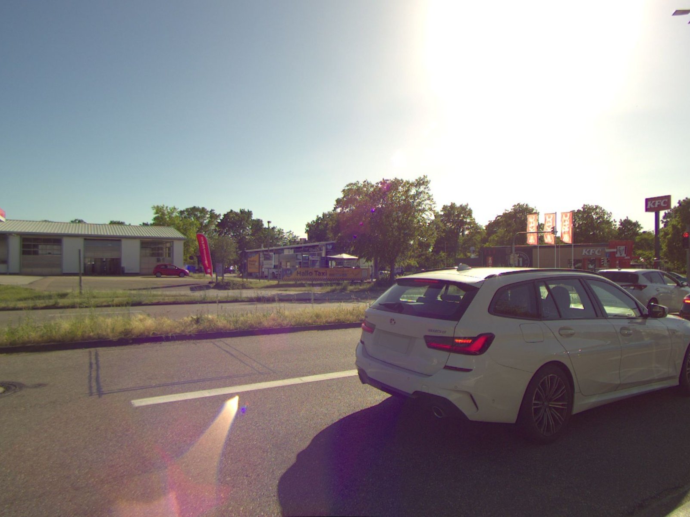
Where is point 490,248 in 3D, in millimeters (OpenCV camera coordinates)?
(26577, -1673, 78263)

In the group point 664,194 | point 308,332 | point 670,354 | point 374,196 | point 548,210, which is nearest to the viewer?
point 670,354

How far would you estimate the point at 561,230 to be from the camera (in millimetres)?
57002

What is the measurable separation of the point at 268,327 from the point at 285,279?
24602 millimetres

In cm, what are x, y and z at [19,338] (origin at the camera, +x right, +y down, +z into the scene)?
(-542, 129, 691)

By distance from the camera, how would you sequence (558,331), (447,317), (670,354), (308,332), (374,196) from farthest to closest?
(374,196)
(308,332)
(670,354)
(558,331)
(447,317)

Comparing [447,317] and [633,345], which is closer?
[447,317]

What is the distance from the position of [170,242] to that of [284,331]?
1973 inches

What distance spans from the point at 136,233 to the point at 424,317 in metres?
54.7

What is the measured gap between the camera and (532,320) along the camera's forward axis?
12.2 feet

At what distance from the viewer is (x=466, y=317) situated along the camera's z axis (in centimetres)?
344

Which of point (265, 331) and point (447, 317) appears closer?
point (447, 317)

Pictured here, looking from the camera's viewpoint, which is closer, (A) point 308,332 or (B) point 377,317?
(B) point 377,317

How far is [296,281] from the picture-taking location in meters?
33.3

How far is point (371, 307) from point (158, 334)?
5.32 metres

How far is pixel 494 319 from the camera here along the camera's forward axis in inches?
140

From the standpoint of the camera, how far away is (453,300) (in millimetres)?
3624

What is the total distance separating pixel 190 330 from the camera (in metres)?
8.18

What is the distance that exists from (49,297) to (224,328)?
45.4 ft

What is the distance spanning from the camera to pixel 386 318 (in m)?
3.94

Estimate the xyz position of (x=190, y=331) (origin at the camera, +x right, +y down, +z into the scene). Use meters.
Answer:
(-3.00, 1.37, 8.17)

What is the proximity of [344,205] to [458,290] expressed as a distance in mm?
31292

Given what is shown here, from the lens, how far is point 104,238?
165ft
